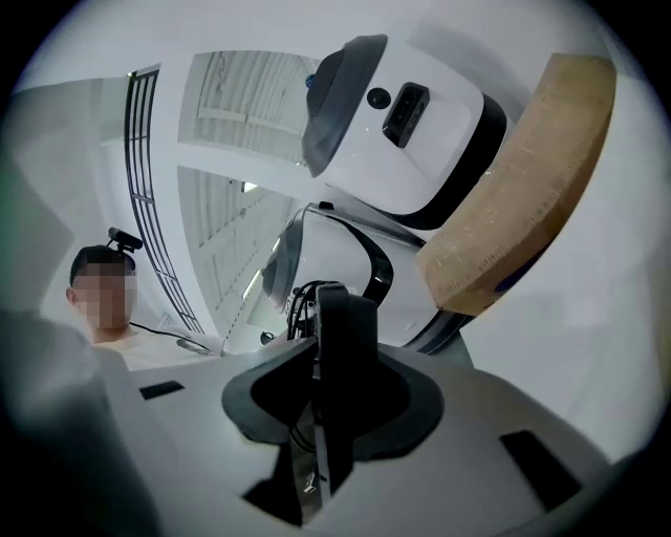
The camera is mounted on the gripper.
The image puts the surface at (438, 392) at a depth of 0.048 m.
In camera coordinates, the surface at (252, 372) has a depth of 0.061 m.
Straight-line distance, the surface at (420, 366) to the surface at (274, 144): 2.945 m.
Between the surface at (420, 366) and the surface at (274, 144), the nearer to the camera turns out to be the surface at (420, 366).
